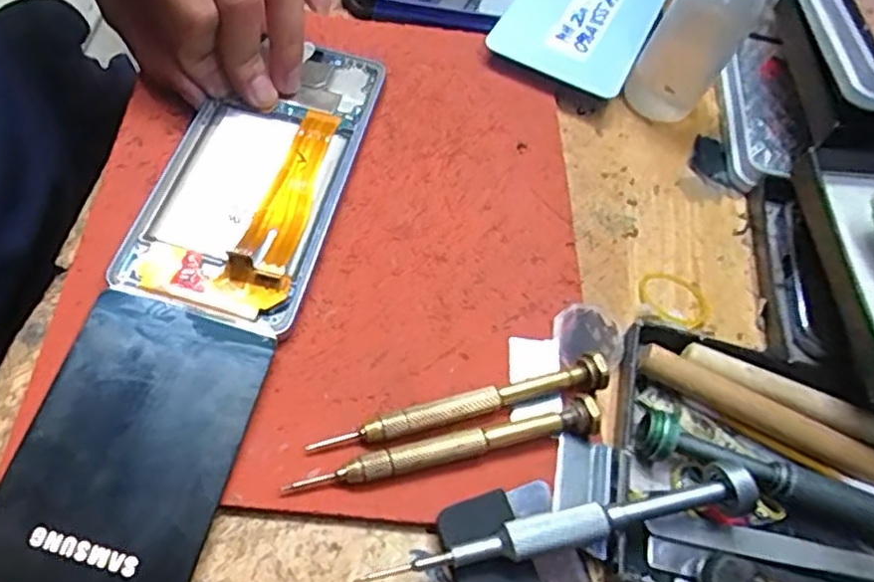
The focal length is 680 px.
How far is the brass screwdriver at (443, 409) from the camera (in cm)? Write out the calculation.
Edge pixels: (307, 453), (607, 364)
True span across the line of sight ≈ 11.0 cm
Span in the image = √((607 − 307)² + (453 − 364)²) = 313 px
Depth = focal length × true span / span in the image = 680 × 11.0 / 313 = 23.9 cm
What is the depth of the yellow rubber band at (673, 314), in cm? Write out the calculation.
Edge pixels: (637, 289), (711, 313)
True span across the line of sight ≈ 3.3 cm
Span in the image = √((711 − 637)² + (313 − 289)²) = 78 px
Depth = focal length × true span / span in the image = 680 × 3.3 / 78 = 28.8 cm
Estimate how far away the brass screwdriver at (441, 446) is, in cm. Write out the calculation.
Edge pixels: (287, 484), (601, 415)
True span across the line of sight ≈ 11.0 cm
Span in the image = √((601 − 287)² + (484 − 415)²) = 321 px
Depth = focal length × true span / span in the image = 680 × 11.0 / 321 = 23.3 cm
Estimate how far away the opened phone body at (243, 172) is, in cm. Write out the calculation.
Edge pixels: (318, 46), (215, 320)
True span across the line of sight ≈ 12.5 cm
Span in the image = √((318 − 215)² + (320 − 46)²) = 293 px
Depth = focal length × true span / span in the image = 680 × 12.5 / 293 = 29.0 cm
